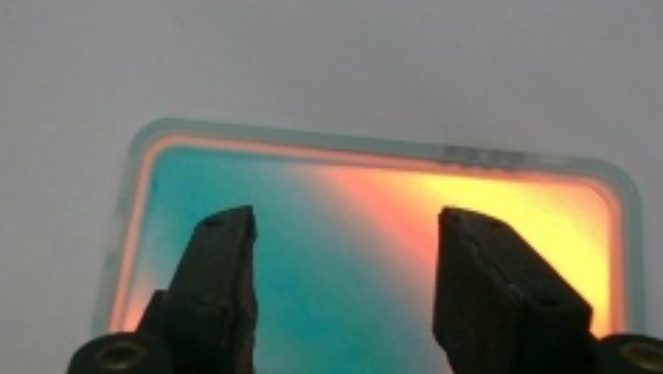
The surface at column 214, row 125 is at a depth of 19.1 cm.
The direct distance between the case at column 332, row 291 and the surface at column 414, row 296 works out to 2.3 cm.
The distance from the camera to the surface at column 175, row 321 is 7.2 cm.
The camera sees the case at column 332, row 291 at a depth of 17.4 cm.
